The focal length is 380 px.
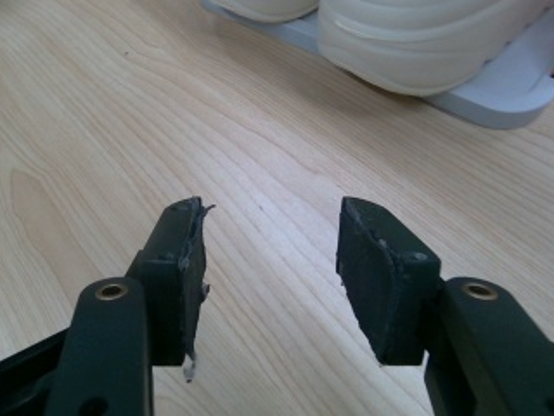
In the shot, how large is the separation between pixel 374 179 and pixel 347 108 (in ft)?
0.157

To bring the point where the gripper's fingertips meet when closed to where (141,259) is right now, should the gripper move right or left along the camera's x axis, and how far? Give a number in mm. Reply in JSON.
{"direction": "left", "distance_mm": 25}

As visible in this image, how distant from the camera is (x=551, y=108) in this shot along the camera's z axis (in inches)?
7.82

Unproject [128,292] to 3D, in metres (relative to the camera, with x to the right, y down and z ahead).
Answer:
(-0.028, 0.016, 0.069)

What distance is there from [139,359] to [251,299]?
122 millimetres

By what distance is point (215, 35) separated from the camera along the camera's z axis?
0.846 ft

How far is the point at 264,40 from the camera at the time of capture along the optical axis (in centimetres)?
24.9

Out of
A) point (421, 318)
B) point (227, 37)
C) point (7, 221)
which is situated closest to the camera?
point (421, 318)

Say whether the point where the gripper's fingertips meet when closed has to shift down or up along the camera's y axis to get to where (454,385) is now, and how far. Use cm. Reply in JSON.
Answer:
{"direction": "down", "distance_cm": 2.2}

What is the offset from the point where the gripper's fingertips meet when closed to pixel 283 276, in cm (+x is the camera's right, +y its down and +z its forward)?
(0.4, 2.3, 6.4)

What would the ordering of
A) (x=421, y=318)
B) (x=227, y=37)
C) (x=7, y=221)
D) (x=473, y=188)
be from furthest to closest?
(x=227, y=37), (x=7, y=221), (x=473, y=188), (x=421, y=318)

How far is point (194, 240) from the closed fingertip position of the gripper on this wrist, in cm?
3.3

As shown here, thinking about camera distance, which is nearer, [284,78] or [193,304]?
[193,304]

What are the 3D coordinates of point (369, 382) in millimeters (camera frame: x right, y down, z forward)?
(37, 70, 154)

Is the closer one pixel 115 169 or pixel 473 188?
pixel 473 188

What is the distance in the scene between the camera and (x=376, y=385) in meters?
0.153

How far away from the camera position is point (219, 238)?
18.9 centimetres

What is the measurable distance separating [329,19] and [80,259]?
176 millimetres

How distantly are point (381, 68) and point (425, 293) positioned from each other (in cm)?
13.1

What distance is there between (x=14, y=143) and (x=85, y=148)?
0.059m

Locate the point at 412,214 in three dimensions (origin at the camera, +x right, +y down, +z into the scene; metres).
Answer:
(0.063, 0.003, 0.183)

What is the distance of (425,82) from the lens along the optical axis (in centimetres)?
18.2

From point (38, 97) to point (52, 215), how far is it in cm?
10.5

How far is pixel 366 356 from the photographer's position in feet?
0.518

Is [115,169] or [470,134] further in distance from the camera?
[115,169]

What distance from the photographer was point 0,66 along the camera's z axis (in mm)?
280

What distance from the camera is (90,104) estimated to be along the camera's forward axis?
24.5 cm
